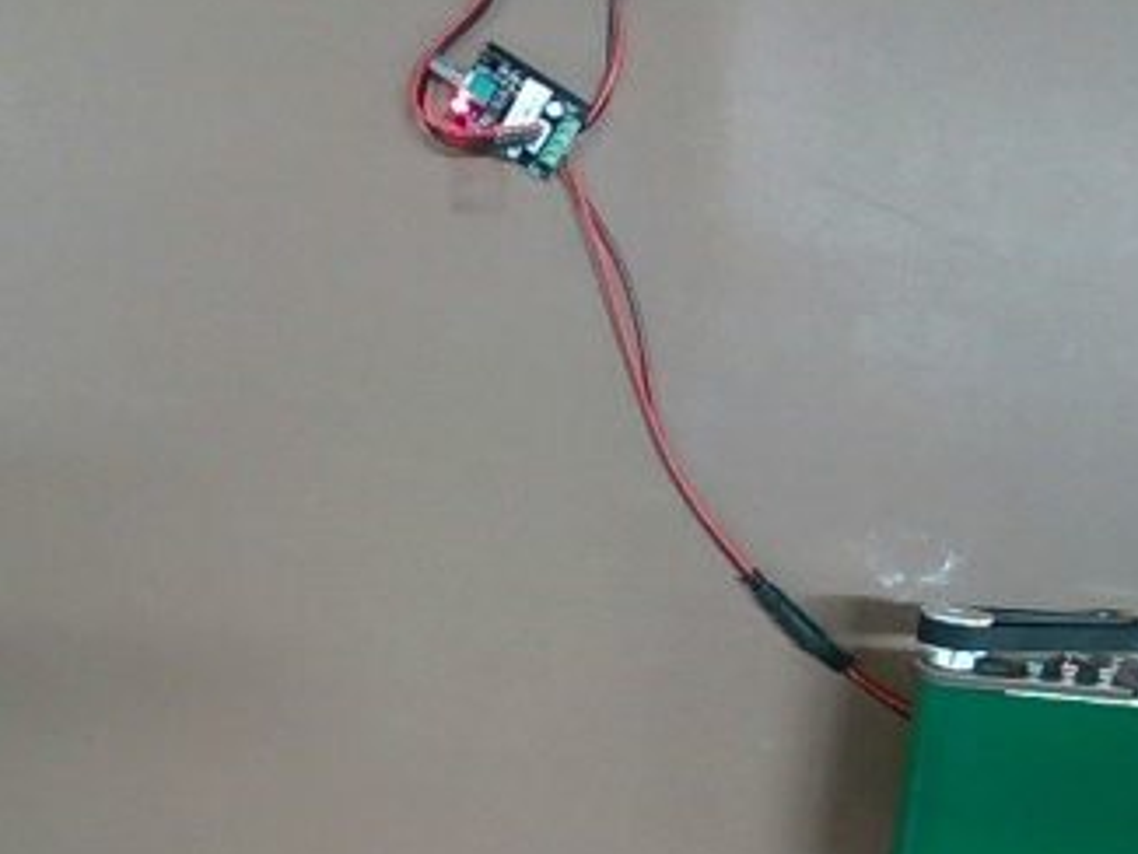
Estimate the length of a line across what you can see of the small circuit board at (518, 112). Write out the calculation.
True span ≈ 5.4 cm
Opposite edges: (456, 73), (572, 146)
Span in the image = sqrt((572 - 456)^2 + (146 - 73)^2) = 137 px
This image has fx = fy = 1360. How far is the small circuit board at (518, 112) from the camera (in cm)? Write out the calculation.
Distance = focal length * true span / span in the image = 1360 * 5.4 / 137 = 53.6 cm
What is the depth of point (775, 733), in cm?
59.4
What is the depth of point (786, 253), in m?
0.56
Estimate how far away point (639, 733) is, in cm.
59.3
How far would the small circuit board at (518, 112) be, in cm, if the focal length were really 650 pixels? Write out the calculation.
Distance = focal length * true span / span in the image = 650 * 5.4 / 137 = 25.6 cm
